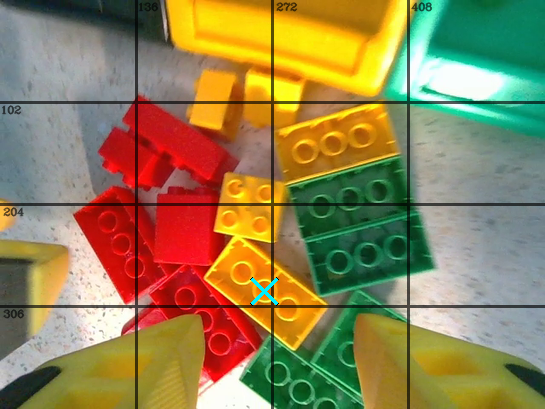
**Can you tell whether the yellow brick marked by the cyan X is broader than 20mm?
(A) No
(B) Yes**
B

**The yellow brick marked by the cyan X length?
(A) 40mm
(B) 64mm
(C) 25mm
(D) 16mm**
B

